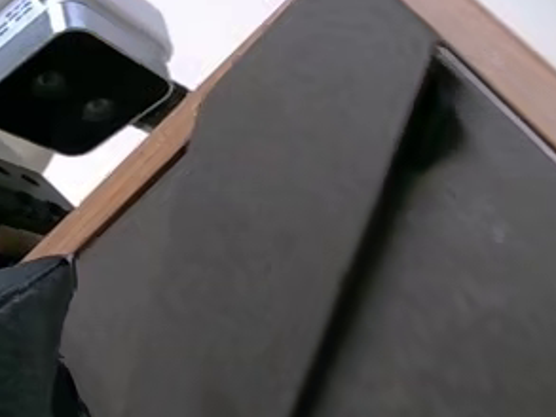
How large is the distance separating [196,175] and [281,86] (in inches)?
1.08

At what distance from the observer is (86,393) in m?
0.168

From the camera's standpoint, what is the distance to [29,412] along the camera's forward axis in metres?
0.079

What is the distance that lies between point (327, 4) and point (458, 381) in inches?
3.32

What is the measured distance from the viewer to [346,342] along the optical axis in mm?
139

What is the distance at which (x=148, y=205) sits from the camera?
0.183 m

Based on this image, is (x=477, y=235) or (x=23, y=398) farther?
(x=477, y=235)

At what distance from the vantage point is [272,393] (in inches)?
5.53

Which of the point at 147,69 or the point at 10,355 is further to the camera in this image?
the point at 147,69

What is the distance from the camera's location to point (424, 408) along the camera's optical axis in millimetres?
128

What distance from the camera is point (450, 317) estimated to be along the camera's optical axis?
0.131 meters

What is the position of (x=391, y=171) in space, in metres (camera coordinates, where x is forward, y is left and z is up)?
(0.146, -0.022, 0.007)

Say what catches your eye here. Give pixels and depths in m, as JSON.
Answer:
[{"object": "stand", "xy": [262, 323], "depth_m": 0.146}]

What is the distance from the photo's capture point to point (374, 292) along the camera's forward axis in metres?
0.140

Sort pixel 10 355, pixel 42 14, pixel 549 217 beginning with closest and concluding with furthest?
pixel 10 355 < pixel 549 217 < pixel 42 14

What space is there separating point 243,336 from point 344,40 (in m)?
0.065

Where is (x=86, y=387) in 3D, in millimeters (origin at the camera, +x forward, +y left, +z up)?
(169, 44, -41)

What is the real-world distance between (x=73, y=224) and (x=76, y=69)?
40mm
